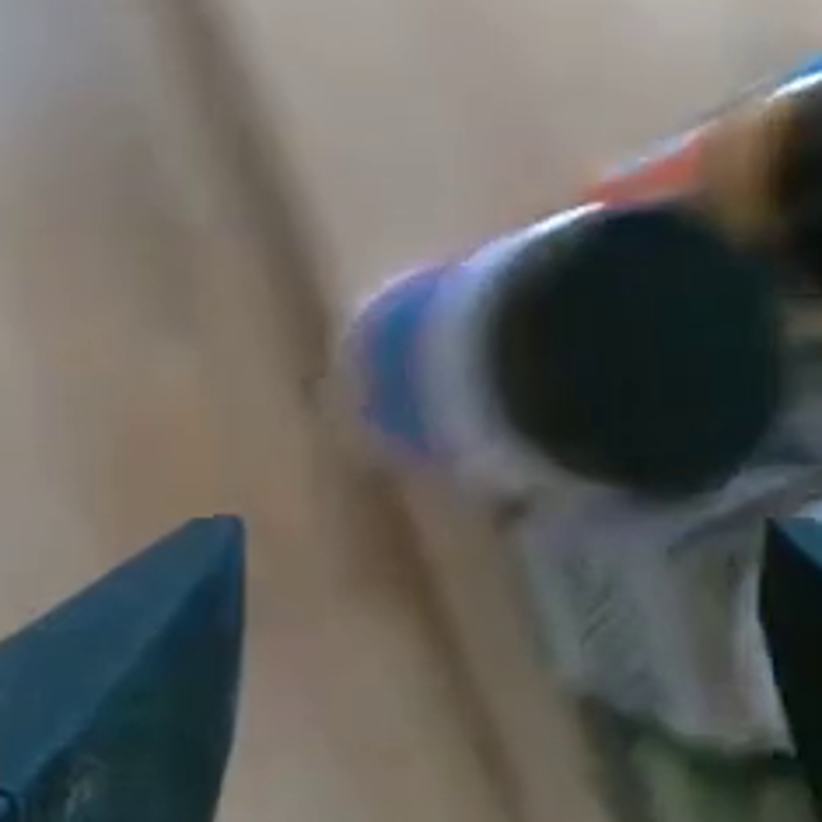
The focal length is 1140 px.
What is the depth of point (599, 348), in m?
0.16
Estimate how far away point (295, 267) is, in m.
0.30
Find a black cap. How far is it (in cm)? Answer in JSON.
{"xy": [641, 316], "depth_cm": 16.1}
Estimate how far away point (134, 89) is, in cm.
29.1
